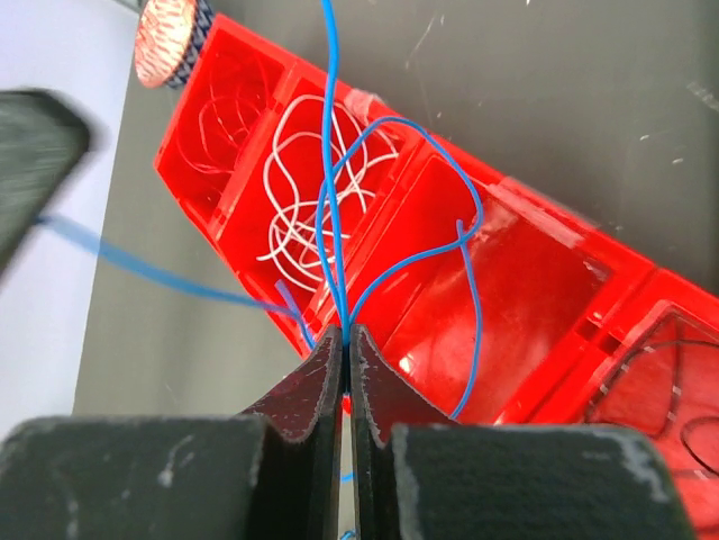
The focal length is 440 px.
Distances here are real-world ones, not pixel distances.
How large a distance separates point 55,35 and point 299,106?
1.757ft

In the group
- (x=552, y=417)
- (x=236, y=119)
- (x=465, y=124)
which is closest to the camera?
(x=552, y=417)

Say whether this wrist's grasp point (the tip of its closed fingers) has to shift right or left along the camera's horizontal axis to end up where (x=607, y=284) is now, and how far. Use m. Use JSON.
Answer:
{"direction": "right", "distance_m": 0.101}

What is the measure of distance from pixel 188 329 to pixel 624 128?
42.7 centimetres

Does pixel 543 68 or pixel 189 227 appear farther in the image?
pixel 189 227

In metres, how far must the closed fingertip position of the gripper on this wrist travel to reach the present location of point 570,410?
0.098

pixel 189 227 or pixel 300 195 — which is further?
pixel 189 227

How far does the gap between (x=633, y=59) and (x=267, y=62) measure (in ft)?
0.767

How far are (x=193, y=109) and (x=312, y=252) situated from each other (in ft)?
0.537

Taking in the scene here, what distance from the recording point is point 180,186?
0.412m

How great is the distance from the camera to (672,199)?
0.742ft

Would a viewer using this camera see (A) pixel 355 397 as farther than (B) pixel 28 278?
No

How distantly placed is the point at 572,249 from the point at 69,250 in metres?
0.712

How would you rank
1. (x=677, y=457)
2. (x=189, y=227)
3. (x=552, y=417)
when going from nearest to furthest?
(x=552, y=417) < (x=677, y=457) < (x=189, y=227)

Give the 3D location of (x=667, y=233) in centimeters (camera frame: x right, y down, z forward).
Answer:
(16.0, -2.1, 22.6)

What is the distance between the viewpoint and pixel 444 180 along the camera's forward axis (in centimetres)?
23.5

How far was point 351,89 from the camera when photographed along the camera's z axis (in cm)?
25.9

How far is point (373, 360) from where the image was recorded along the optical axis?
0.356ft

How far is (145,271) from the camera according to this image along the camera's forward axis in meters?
0.533

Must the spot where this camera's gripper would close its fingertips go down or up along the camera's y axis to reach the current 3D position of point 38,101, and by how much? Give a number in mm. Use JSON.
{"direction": "up", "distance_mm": 51}

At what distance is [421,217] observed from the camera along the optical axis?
0.248 metres

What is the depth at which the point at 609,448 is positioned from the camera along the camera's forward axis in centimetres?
3.2

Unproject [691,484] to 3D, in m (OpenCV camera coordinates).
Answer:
(0.159, 0.101, 0.209)

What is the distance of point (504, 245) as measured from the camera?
0.896 feet

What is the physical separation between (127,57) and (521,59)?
25.33 inches

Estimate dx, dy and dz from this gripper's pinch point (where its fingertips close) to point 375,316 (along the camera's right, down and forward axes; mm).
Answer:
(14, 7, 135)

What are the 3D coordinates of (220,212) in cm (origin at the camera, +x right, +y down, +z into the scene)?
(-10.2, -4.5, 32.5)
